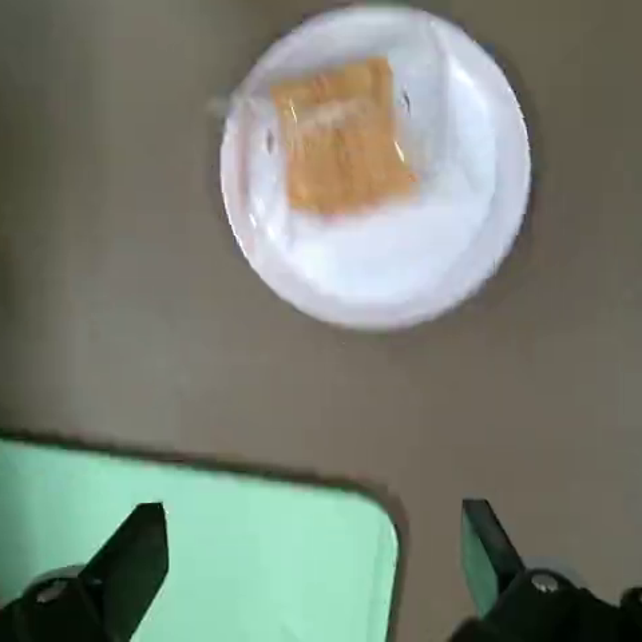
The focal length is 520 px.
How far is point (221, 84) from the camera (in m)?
0.33
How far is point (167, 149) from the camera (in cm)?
33.7
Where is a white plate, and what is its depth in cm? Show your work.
Pixel: (452, 254)
Opposite edges: (221, 167), (530, 167)
Size in pixels = 530 - 221 = 309 px
Real size ≈ 18.7 cm
Distance from the camera = focal length * real size / size in pixels = 520 * 18.7 / 309 = 31.5 cm
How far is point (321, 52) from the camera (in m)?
0.31
